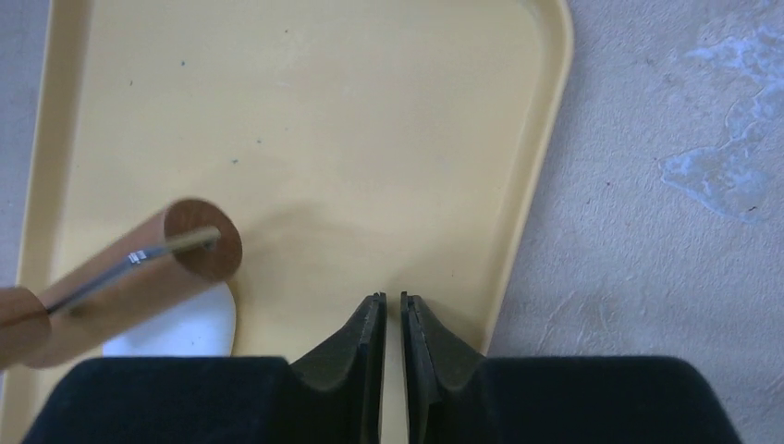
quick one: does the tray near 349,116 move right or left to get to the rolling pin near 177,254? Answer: Left
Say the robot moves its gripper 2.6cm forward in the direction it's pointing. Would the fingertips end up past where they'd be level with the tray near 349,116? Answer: No
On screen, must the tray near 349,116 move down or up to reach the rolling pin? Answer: Down
